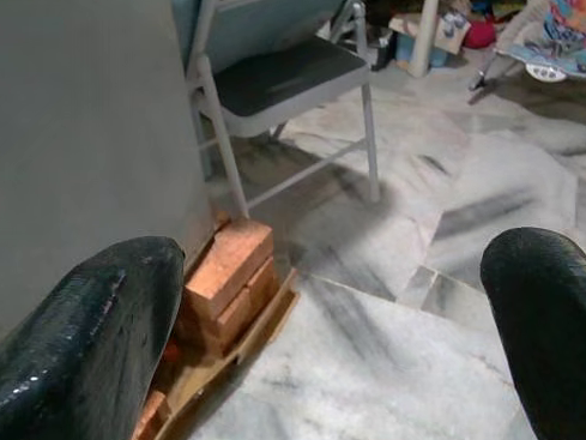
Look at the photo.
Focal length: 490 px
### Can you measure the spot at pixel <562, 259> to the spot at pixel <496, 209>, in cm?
approximately 124.6 centimeters

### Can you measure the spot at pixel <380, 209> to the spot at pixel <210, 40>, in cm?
approximately 61.1 centimeters

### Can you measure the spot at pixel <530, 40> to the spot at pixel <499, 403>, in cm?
approximately 120.5 centimeters

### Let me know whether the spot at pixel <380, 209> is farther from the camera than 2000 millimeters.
nope

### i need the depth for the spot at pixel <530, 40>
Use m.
approximately 1.560 meters

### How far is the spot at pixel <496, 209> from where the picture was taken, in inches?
approximately 48.6 inches

